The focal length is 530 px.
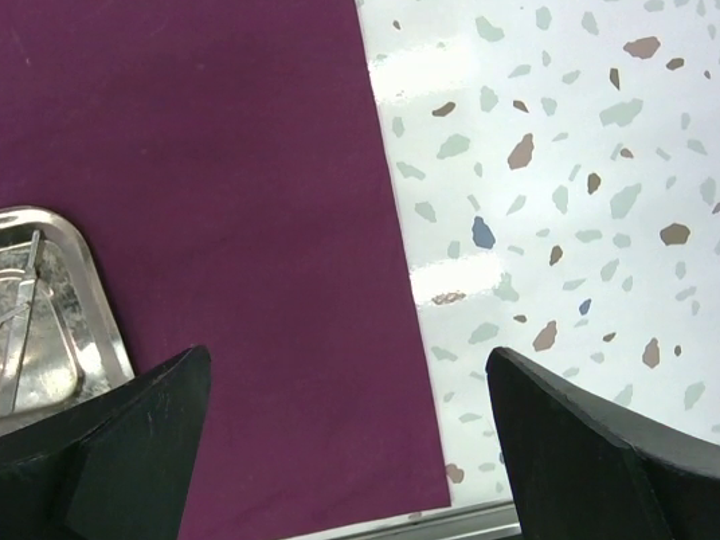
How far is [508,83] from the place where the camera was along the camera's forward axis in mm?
312

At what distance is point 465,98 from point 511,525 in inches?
11.50

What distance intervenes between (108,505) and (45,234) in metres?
0.28

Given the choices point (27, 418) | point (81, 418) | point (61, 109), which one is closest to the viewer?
point (81, 418)

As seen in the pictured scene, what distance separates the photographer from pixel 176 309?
326mm

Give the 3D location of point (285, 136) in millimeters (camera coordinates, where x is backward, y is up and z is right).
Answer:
(-310, 77, -43)

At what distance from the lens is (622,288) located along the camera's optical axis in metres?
0.34

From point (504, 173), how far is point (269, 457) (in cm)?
23.8

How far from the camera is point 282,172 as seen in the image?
1.029 feet

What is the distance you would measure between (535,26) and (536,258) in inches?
5.31

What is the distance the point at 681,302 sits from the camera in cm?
34.5

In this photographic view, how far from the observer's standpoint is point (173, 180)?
31.1 cm

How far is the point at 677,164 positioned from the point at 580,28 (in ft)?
0.33

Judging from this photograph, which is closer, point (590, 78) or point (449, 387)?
point (590, 78)

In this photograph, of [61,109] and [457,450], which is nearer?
[61,109]

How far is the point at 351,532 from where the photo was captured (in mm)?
365

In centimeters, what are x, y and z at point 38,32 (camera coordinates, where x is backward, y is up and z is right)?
(-29.2, 13.0, -17.7)

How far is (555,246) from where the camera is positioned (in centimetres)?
33.4

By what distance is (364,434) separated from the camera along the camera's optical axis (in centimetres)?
35.0

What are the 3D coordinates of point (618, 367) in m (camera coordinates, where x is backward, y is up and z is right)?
(-0.352, -0.066, 0.174)

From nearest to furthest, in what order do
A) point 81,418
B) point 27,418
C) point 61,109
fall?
point 81,418 → point 61,109 → point 27,418

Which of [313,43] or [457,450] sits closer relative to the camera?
[313,43]

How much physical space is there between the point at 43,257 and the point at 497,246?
0.28 meters
